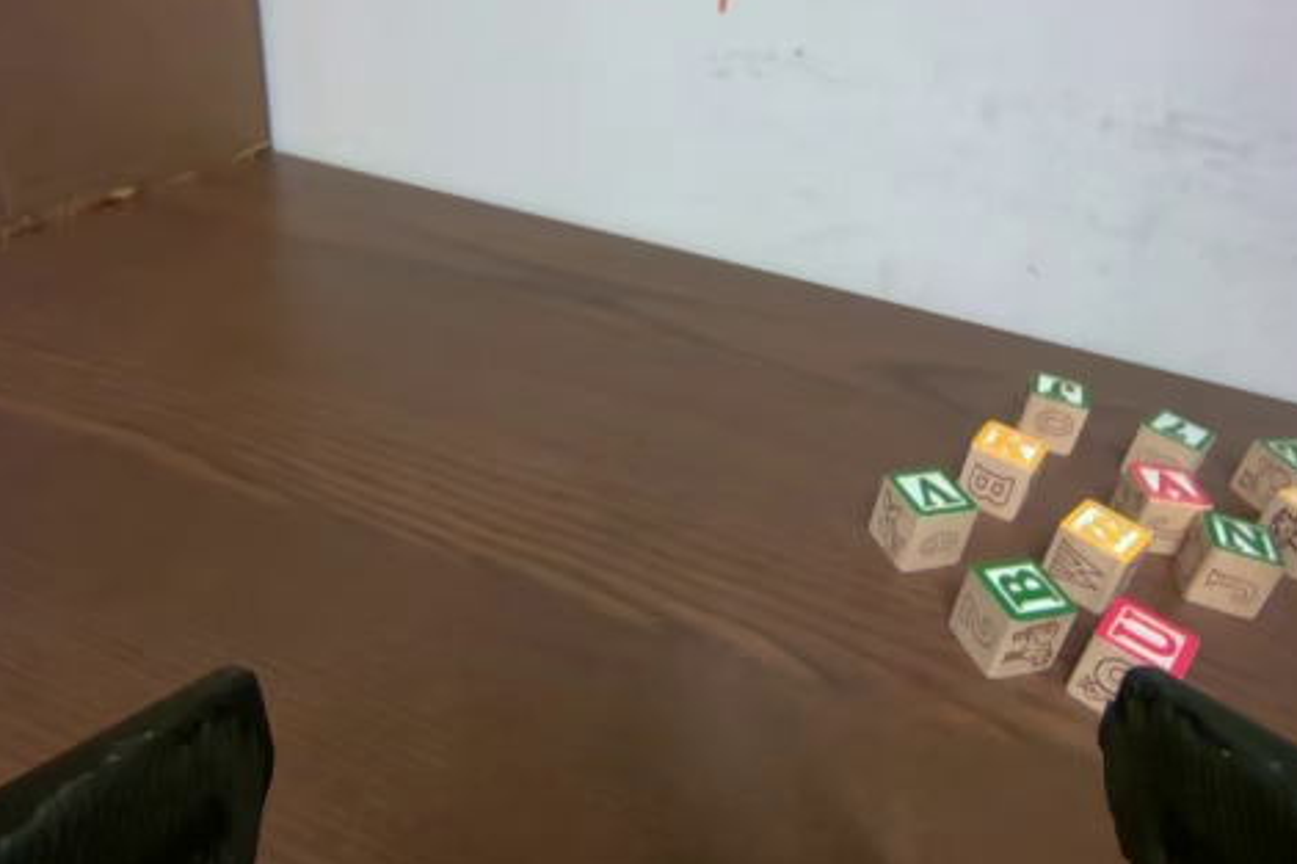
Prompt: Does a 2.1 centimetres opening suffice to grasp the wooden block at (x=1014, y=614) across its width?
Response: Nope

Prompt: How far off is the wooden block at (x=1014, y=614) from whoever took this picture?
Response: It's about 12.6 inches away.

